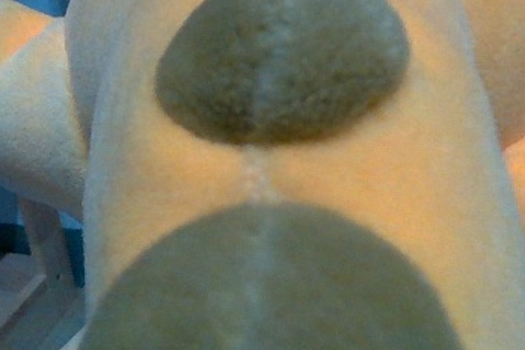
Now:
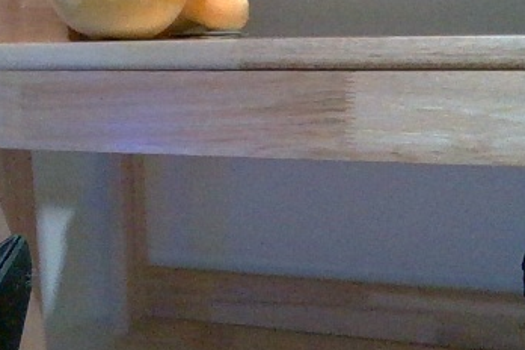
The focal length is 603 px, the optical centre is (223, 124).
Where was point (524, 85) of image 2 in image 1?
out of view
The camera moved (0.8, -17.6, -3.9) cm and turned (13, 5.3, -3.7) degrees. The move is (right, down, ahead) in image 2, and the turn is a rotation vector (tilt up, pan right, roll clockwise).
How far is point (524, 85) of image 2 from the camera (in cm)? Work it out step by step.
In image 1: out of view, so can't triangulate
Depth by eye ≈ 25.8 cm
